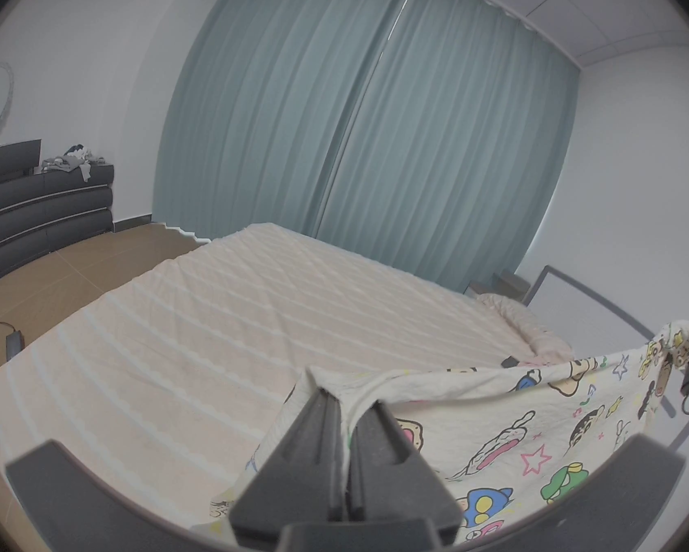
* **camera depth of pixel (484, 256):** 1.6 meters
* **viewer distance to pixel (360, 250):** 1.5 meters
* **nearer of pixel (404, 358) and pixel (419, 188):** Pixel (404, 358)
